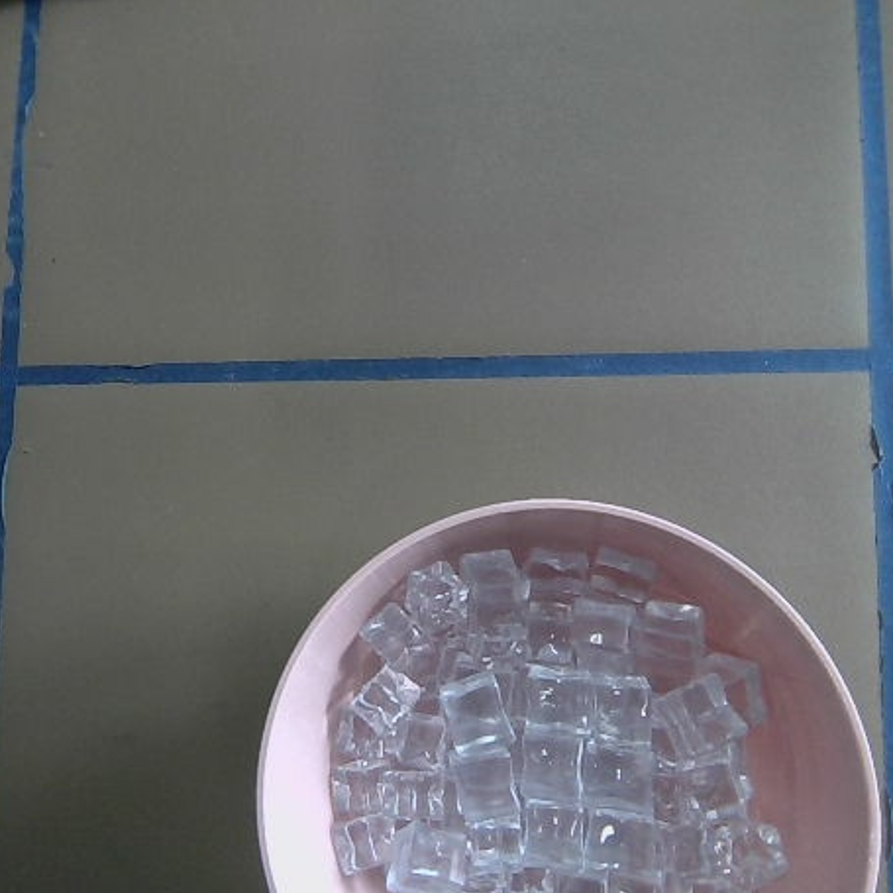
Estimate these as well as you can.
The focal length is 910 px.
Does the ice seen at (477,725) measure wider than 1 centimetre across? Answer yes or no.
Yes.

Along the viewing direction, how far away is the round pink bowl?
32.1 centimetres.

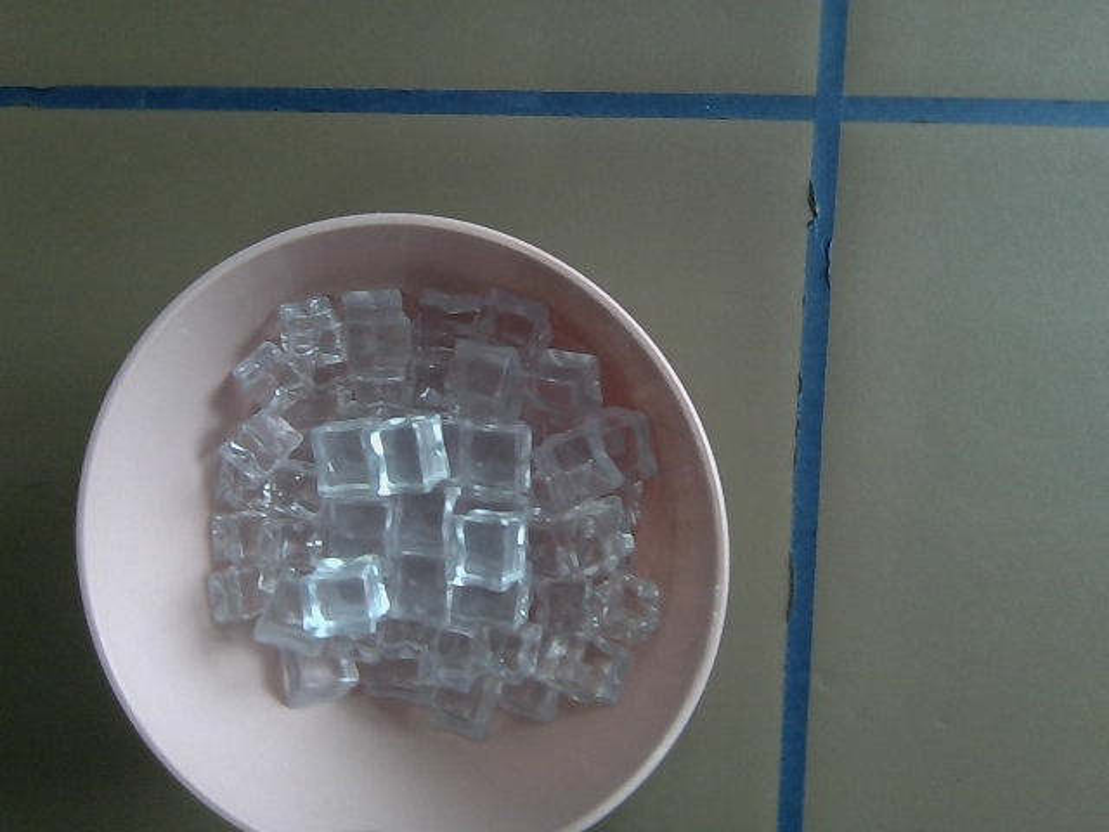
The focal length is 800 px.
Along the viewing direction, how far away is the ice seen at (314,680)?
29.7 centimetres.

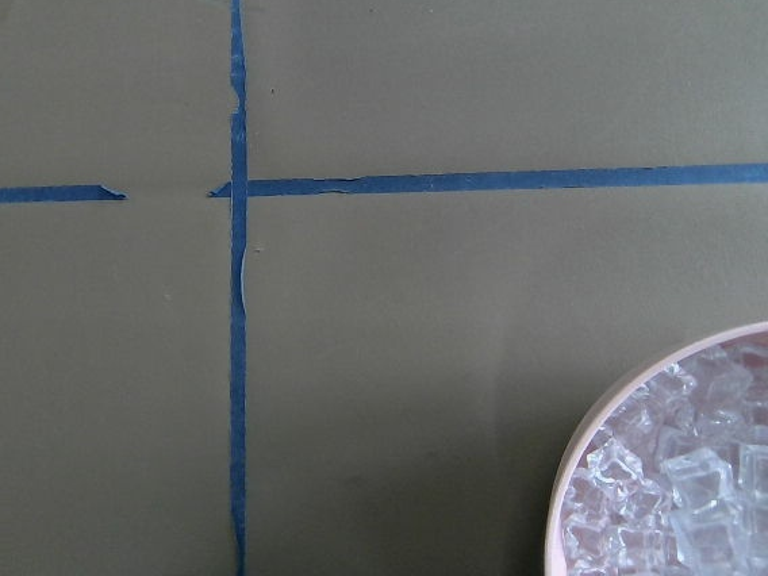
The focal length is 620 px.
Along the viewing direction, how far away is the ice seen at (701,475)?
28.1 centimetres.

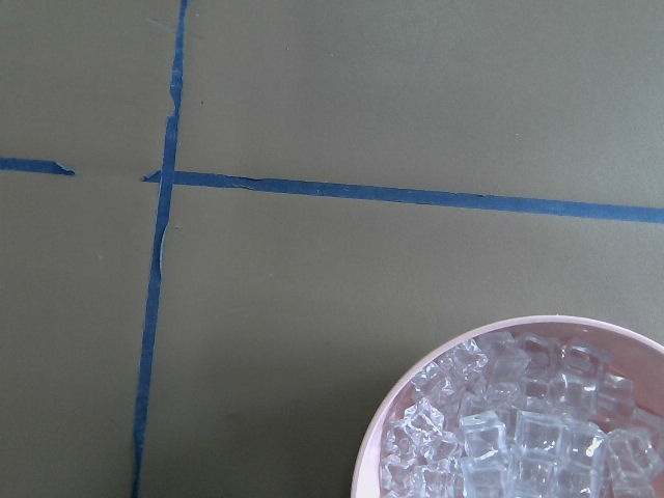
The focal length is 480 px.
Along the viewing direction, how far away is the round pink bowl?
25.6 centimetres.

